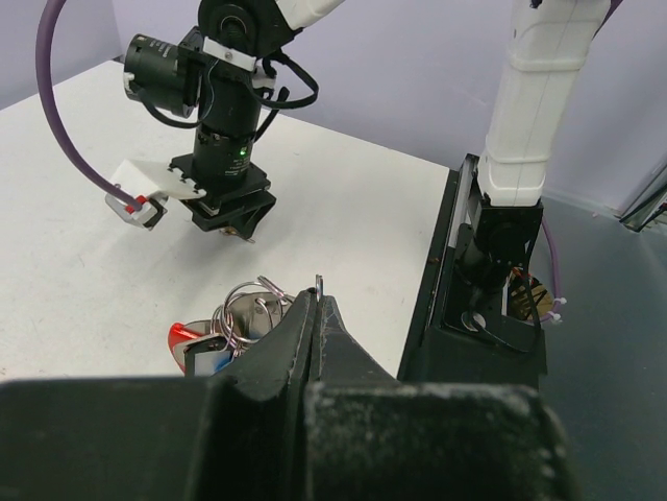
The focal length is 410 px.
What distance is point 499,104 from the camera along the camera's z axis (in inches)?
14.65

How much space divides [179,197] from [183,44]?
0.421ft

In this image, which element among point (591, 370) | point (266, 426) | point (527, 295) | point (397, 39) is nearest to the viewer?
point (266, 426)

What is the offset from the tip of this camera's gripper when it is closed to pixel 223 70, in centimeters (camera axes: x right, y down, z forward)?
(-8.3, -16.7, 18.2)

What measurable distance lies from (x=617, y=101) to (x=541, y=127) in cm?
35.7

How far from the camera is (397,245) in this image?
0.562 meters

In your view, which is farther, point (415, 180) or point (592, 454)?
point (415, 180)

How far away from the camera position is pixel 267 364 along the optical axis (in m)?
0.083

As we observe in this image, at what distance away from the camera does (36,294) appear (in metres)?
0.426

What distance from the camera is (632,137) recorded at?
2.045ft

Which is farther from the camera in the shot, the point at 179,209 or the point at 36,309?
the point at 179,209

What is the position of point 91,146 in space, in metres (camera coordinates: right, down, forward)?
(-0.360, -0.163, 0.609)

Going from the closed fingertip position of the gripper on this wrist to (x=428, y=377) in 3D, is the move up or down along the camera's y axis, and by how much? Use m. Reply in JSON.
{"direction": "down", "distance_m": 0.111}

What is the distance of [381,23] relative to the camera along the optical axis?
0.648m

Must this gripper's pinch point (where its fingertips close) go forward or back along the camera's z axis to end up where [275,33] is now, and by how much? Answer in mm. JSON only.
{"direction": "forward", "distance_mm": 163}

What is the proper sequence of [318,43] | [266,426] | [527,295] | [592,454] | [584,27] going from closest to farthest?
[266,426] → [584,27] → [592,454] → [527,295] → [318,43]

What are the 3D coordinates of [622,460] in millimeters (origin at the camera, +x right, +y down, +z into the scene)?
(287, 202, 400)

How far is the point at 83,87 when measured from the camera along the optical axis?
2.365 ft

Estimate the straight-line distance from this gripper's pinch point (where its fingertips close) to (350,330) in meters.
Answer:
0.315

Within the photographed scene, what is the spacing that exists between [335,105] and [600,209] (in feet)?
1.649

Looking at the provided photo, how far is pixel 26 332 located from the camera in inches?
15.61

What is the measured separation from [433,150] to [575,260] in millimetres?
309

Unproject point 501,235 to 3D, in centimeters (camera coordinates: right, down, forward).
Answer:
(17.9, -2.1, 43.0)

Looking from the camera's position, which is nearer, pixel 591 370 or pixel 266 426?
pixel 266 426

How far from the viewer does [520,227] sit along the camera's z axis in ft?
1.389

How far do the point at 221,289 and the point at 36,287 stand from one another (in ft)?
0.631

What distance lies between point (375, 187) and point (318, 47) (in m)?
0.274
